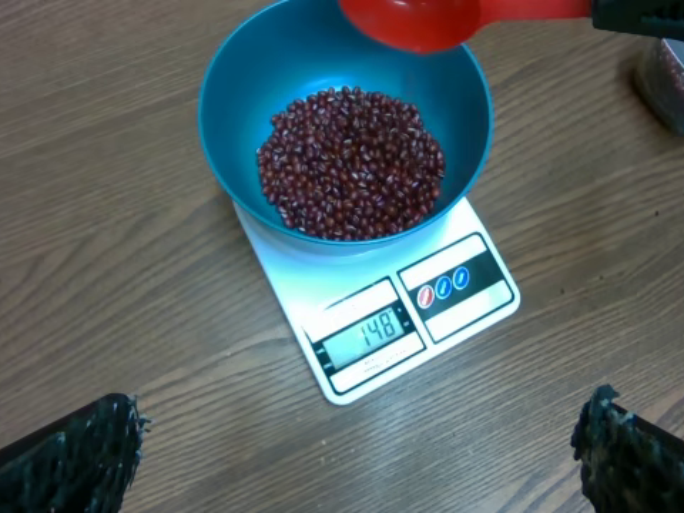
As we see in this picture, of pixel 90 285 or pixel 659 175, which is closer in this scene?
pixel 90 285

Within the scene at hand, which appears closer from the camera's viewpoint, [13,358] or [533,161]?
[13,358]

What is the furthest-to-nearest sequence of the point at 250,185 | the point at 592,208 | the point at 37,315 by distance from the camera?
1. the point at 592,208
2. the point at 37,315
3. the point at 250,185

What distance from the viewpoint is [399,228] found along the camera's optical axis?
0.984ft

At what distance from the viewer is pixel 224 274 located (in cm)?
34.4

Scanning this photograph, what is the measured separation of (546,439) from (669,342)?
0.396 ft

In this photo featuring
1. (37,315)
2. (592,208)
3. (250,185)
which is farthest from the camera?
(592,208)

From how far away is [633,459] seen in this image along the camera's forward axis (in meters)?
0.08

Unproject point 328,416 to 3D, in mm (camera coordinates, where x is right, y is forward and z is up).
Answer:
(-9, 314, -108)

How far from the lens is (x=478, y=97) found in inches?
10.84

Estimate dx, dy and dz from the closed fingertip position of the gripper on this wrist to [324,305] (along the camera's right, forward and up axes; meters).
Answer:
(-0.016, 0.220, 0.001)

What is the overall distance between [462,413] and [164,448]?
0.20m

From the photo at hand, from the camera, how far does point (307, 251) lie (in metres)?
0.32

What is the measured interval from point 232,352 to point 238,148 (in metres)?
0.14

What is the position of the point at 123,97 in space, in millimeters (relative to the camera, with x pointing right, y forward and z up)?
(-180, 390, 131)

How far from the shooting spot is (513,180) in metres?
0.37

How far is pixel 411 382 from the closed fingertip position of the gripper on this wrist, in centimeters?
23.5

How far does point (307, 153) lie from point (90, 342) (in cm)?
20.0

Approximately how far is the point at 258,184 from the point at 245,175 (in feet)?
0.04

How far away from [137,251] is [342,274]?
155 mm

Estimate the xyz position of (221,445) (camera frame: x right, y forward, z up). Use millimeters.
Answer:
(-79, 309, -125)

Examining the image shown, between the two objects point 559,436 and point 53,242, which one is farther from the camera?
point 53,242

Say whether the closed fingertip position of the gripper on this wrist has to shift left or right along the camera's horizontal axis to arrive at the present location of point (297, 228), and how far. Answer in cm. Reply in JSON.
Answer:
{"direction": "left", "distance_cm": 3.3}

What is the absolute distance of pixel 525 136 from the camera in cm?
37.8

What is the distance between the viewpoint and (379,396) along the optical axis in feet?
1.04

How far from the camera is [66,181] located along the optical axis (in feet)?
1.20

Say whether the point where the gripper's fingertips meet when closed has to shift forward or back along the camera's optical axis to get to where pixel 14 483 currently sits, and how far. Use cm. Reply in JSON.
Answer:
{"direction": "back", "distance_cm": 2.9}
